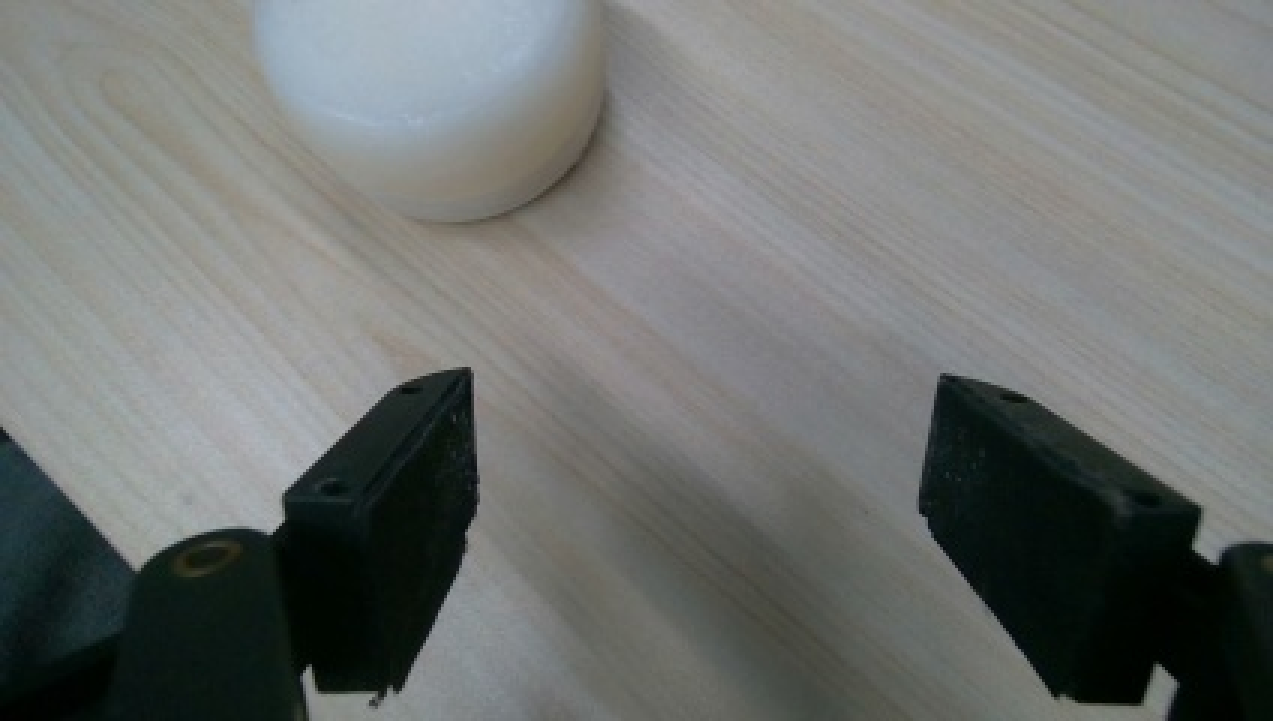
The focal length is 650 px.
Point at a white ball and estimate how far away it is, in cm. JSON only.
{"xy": [439, 94], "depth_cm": 11.3}
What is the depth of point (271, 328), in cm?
14.4
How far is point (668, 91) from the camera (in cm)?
15.1
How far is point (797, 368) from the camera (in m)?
0.14
